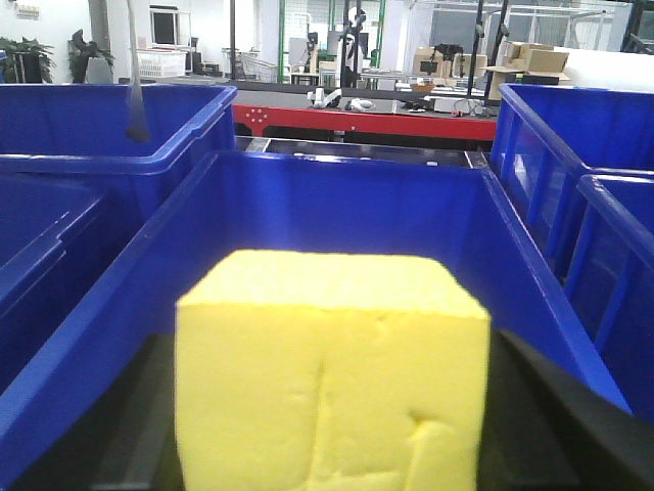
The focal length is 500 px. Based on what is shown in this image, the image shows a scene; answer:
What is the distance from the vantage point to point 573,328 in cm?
35.9

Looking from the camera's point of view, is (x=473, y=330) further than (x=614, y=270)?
No

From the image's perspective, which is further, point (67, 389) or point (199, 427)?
point (67, 389)

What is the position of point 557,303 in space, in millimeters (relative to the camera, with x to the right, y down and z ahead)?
(174, 56, 386)

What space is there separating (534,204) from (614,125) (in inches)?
14.49

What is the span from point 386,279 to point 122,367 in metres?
0.345

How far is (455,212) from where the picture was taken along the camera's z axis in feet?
2.115

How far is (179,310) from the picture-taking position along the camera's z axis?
0.273 feet

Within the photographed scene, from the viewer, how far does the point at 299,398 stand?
0.083 meters

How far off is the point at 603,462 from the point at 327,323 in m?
0.042

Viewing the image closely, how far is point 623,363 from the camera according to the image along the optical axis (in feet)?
1.590

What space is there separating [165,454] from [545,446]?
0.193 feet

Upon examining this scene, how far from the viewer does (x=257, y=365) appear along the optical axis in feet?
0.269

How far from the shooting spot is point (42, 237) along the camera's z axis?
433 mm

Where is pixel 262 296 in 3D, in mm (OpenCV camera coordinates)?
(-10, 11, 82)

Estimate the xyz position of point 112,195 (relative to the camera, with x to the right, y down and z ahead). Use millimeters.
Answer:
(-224, -36, 535)

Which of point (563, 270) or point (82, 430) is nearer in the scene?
point (82, 430)

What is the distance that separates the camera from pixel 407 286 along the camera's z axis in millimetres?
91

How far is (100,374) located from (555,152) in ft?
2.019

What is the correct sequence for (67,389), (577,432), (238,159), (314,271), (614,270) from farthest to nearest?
(238,159)
(614,270)
(67,389)
(314,271)
(577,432)

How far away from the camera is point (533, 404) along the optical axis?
8.8cm

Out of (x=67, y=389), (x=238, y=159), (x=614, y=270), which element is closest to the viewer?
(x=67, y=389)

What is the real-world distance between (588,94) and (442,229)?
52.8 cm
